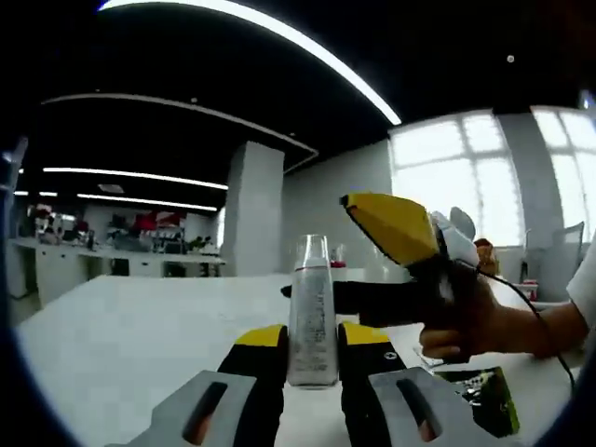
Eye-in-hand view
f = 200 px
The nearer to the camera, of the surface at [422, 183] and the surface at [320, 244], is the surface at [320, 244].
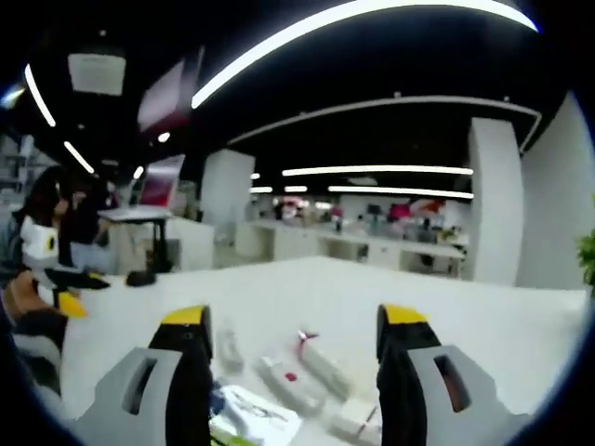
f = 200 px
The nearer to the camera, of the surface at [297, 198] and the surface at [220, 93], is the surface at [220, 93].
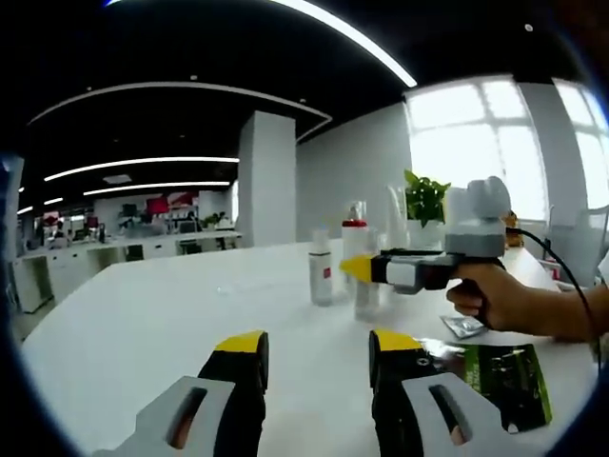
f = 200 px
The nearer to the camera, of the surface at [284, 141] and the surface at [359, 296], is the surface at [359, 296].
